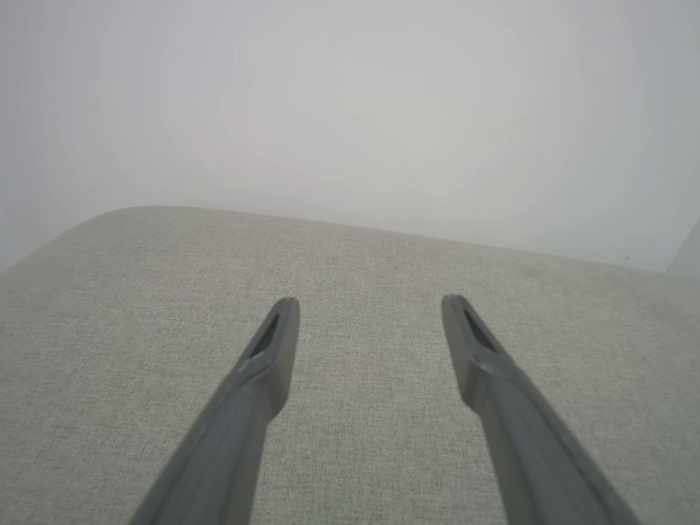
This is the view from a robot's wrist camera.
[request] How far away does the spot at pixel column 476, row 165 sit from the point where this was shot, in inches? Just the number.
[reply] 24.5
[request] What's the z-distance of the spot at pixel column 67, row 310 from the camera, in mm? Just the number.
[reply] 310
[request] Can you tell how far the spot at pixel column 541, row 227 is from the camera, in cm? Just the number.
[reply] 68.2
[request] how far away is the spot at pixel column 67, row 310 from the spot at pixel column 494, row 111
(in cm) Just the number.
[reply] 61.5
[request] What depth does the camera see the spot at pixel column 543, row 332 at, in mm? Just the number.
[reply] 326
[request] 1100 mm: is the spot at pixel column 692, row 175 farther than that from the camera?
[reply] No
